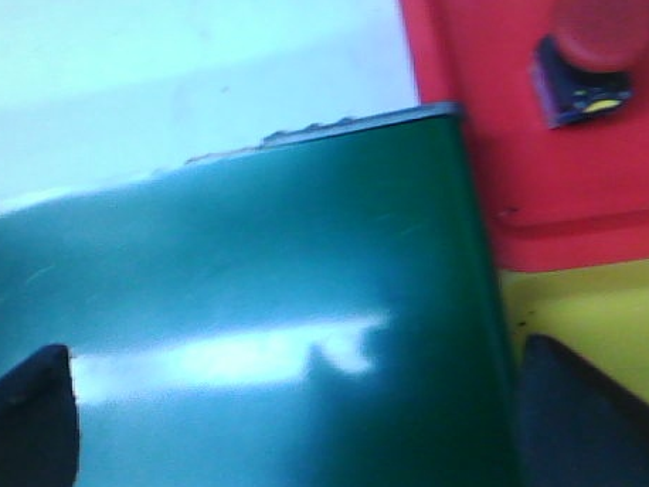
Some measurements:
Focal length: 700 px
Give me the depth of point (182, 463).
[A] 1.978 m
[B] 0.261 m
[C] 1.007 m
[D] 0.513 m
[B] 0.261 m
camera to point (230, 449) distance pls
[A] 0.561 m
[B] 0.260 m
[B] 0.260 m
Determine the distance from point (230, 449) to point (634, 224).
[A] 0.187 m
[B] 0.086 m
[A] 0.187 m
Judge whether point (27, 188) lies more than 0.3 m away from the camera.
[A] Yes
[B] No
[A] Yes
